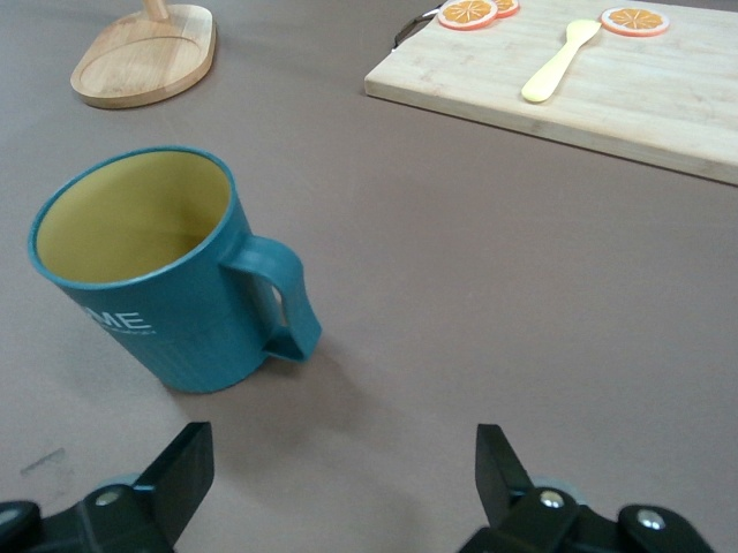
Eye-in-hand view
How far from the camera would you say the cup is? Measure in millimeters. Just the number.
158
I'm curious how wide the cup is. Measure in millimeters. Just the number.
78
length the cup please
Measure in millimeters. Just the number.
128
